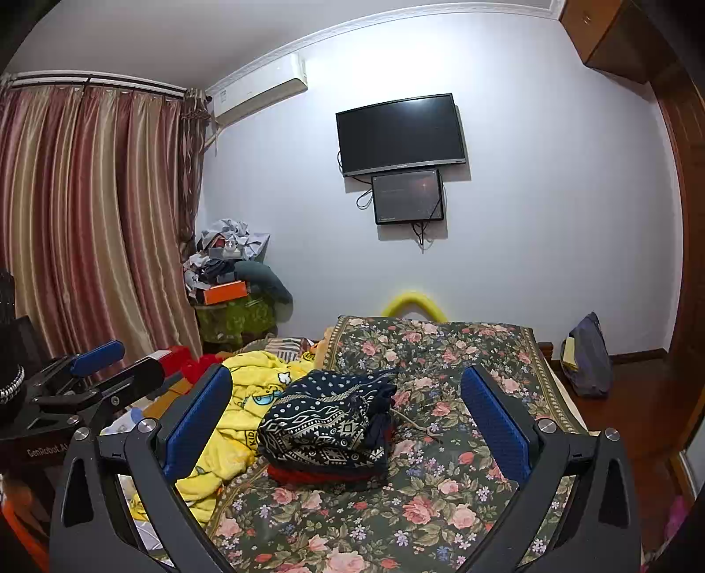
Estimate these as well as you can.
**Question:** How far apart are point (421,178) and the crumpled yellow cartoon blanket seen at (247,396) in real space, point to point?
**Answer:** 1.31 m.

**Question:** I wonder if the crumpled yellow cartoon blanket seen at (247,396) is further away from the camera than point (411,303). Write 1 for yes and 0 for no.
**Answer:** 0

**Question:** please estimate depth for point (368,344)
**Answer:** 0.82 m.

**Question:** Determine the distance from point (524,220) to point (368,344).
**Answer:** 1.16 m.

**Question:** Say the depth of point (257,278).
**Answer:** 1.72 m.

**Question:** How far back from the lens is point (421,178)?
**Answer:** 1.34 m.

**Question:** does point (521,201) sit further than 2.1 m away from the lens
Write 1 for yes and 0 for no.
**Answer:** 0

